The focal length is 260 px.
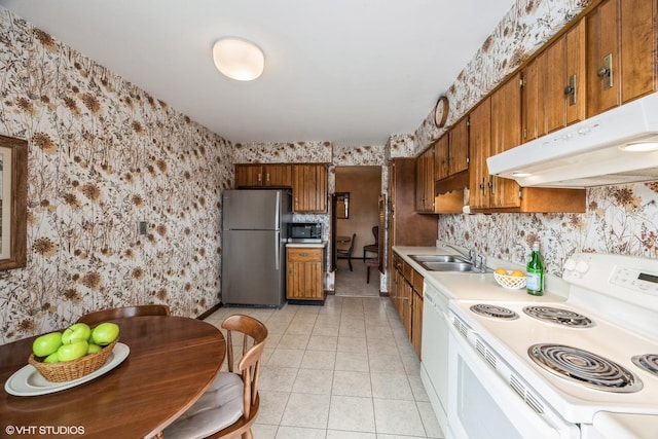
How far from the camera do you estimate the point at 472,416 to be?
1.14 m

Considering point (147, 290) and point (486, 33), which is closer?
point (486, 33)

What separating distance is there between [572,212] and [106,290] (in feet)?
10.1

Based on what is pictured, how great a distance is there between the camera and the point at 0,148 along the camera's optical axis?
1.36 m

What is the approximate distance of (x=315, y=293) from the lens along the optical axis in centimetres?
382

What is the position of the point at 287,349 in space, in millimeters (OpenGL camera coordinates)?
(-408, -1271, -2584)

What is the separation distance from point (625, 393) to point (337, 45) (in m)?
2.03

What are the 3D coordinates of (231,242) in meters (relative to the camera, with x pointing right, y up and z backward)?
(-1.37, -0.32, -3.71)

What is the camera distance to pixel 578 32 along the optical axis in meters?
1.03

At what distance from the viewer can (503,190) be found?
4.91 ft

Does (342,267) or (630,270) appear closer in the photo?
(630,270)

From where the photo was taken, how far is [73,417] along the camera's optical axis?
0.74 meters

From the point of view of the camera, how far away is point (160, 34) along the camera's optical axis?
5.33ft

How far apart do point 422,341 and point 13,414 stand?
212cm

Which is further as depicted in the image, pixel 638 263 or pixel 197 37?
pixel 197 37

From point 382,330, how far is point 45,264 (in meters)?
2.90

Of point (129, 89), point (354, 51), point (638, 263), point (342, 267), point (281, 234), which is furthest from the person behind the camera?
point (342, 267)

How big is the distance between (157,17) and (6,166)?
1133mm

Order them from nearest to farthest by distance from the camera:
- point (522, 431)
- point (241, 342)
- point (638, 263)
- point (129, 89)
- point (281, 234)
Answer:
point (522, 431) < point (638, 263) < point (129, 89) < point (241, 342) < point (281, 234)

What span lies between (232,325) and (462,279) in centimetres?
151

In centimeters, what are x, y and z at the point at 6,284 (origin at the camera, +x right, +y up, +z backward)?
(-173, -35, -141)

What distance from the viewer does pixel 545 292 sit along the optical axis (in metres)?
1.56

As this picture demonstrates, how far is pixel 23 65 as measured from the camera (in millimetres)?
1512
